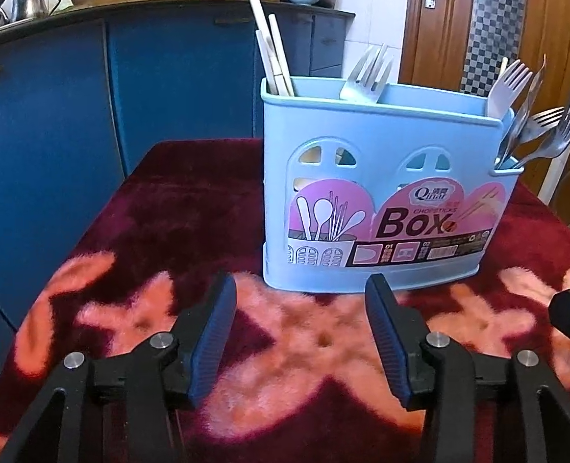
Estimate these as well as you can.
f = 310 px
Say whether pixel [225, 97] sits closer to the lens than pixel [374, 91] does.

nope

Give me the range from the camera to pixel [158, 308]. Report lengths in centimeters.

20.3 centimeters

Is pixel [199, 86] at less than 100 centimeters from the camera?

yep

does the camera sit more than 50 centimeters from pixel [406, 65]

yep

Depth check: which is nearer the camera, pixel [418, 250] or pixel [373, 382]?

pixel [373, 382]

